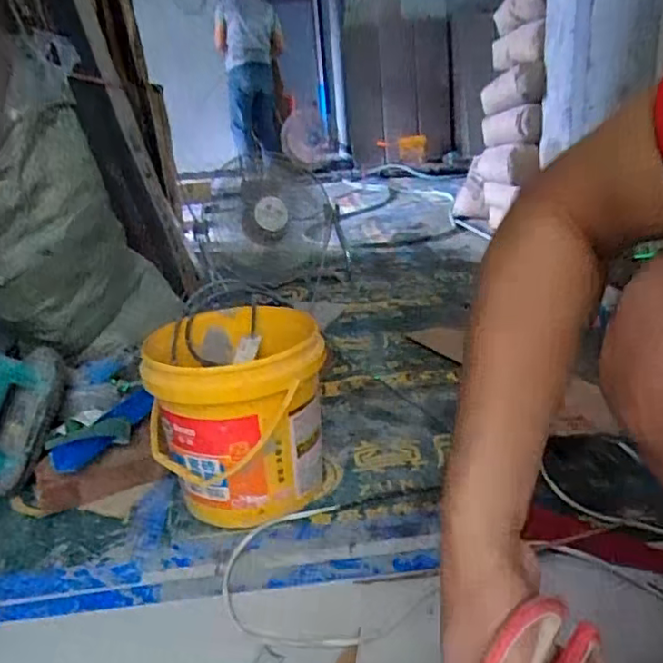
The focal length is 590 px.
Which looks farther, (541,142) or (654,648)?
(541,142)

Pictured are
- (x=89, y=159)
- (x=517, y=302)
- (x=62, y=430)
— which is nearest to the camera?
(x=517, y=302)

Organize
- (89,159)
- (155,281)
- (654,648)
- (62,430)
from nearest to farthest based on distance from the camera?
1. (654,648)
2. (62,430)
3. (89,159)
4. (155,281)

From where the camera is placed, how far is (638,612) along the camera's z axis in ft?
2.01

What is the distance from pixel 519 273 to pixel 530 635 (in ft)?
0.70

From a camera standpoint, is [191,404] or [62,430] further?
[62,430]

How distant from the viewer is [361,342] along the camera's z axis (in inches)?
54.96

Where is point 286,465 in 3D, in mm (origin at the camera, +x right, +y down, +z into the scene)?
(-59, 177, 781)

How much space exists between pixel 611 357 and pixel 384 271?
169.7 cm

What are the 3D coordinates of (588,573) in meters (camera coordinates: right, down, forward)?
(0.292, 0.275, 0.669)

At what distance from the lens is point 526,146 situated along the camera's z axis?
2192 mm

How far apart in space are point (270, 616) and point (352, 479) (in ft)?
0.91

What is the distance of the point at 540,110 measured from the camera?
2086mm

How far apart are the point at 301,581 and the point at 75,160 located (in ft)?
2.38

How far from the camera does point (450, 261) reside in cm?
216.0

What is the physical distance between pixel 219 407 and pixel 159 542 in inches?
8.83

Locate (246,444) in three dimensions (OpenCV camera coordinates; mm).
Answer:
(-107, 143, 748)

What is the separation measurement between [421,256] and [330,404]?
1.22m

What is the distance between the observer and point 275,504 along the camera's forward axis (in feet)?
2.70

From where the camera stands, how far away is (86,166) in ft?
3.22

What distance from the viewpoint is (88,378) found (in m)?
0.99

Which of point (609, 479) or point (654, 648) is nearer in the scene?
point (654, 648)

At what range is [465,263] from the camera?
208.7 centimetres
